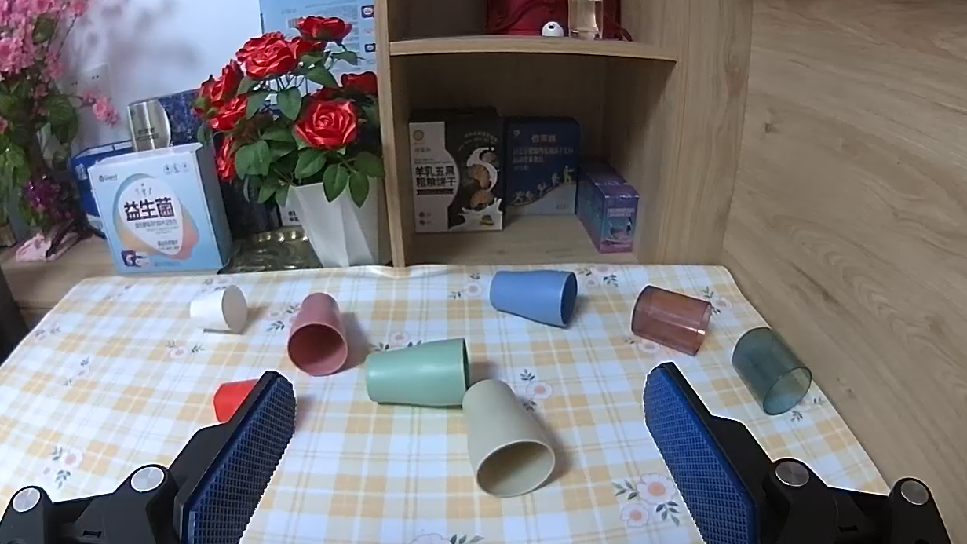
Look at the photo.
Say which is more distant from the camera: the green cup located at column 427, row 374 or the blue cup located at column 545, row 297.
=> Probably the blue cup.
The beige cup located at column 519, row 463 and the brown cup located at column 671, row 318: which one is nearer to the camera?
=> The beige cup is the nearer one.
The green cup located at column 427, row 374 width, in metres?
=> roughly 0.063 metres
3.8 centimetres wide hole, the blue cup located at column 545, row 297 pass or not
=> No.
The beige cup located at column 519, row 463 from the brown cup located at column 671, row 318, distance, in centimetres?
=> About 27.6 centimetres.
